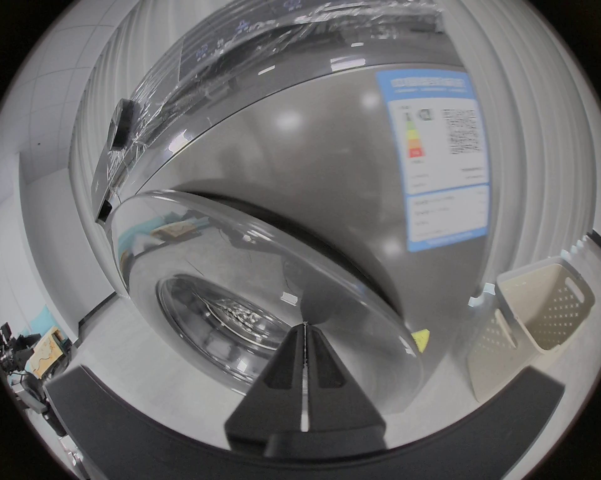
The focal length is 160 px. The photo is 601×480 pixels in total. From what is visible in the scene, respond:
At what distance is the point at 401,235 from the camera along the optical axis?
0.093 meters

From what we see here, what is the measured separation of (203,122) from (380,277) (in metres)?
0.167

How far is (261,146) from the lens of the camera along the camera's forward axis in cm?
9.0

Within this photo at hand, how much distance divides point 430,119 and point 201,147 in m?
0.147

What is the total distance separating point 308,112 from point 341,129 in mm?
21

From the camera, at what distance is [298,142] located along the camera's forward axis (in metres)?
0.085

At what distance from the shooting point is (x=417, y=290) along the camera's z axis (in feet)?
0.345

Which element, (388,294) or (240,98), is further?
(388,294)

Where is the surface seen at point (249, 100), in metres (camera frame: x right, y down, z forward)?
(-0.031, -0.085, 0.078)

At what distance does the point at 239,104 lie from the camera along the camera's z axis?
79 mm

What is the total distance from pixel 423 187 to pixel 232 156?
12.0cm

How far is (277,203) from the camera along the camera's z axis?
4.08 inches

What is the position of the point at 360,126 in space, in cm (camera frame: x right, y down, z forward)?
(3.2, -6.1, 7.4)

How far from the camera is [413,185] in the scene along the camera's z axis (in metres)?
0.079

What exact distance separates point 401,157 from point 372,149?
0.056 ft

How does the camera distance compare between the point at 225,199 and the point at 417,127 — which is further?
the point at 225,199

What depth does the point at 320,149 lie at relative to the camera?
0.084 metres

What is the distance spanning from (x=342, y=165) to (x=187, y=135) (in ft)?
0.372

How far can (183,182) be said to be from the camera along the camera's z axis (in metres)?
0.111

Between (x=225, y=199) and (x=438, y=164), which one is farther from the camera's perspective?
(x=225, y=199)

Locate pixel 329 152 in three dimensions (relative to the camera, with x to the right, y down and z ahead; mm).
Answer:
(16, -49, 84)
